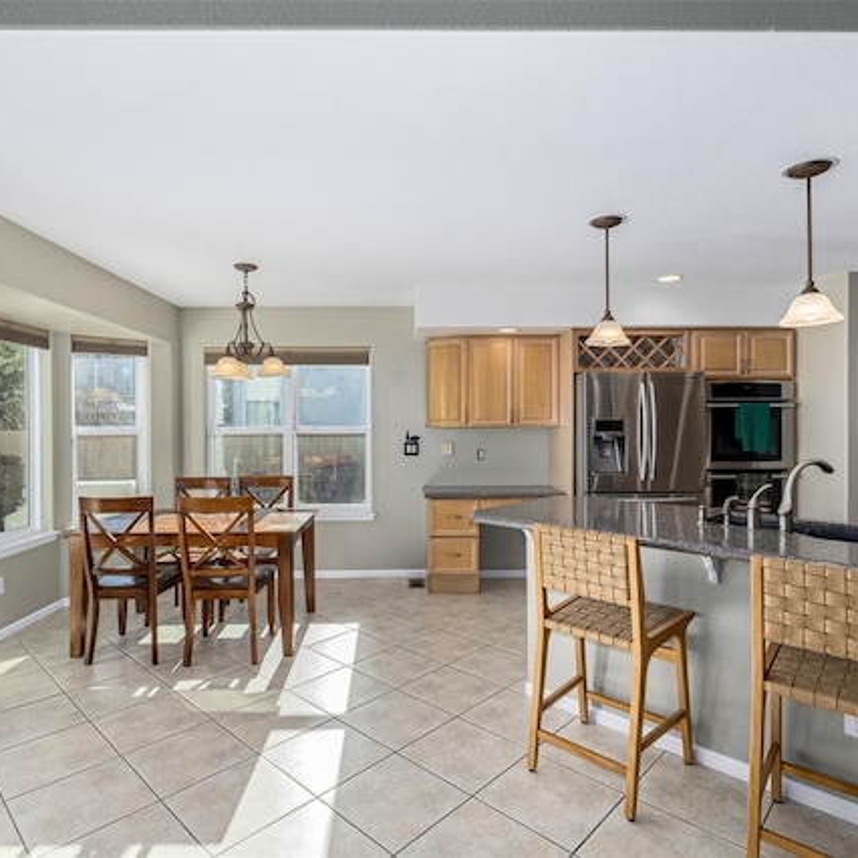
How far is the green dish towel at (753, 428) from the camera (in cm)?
411.7
